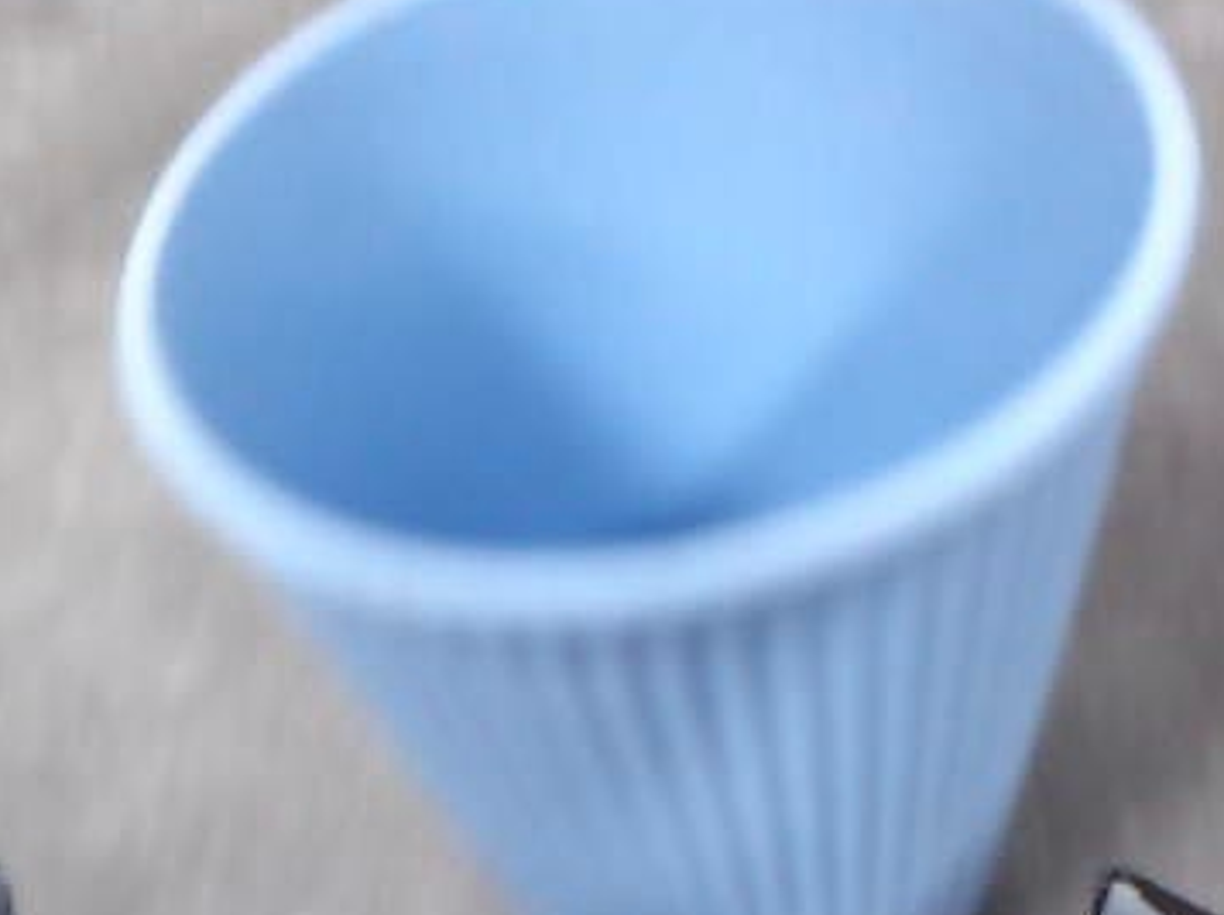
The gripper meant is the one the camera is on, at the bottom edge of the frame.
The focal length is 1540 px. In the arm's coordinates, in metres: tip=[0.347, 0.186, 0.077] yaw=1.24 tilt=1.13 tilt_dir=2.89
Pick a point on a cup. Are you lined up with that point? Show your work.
Cup: pixel (670, 474)
Where the gripper would land, going straight down: (557, 903)
Error right in the picture ≈ 0.012 m
Error up in the picture ≈ 0.063 m
Picture right, in the arm's axes = (cos(yaw), sin(yaw)) = (cos(1.24), sin(1.24)) = (0.325, 0.946)
Picture up, in the arm's axes = (-sin(yaw), cos(yaw)) = (-0.946, 0.325)
Move = error right × picture right + error up × picture up = 0.012 × (0.325, 0.946) + 0.063 × (-0.946, 0.325) = (-0.056, 0.032) m
Target = tip + move = (0.347, 0.186) + (-0.056, 0.032) = (0.291, 0.218) m
Length of the move = √((-0.056)² + 0.032²) = 0.064 m
Lined up (within 0.02 m)? 0.064 ≥ 0.02, so no
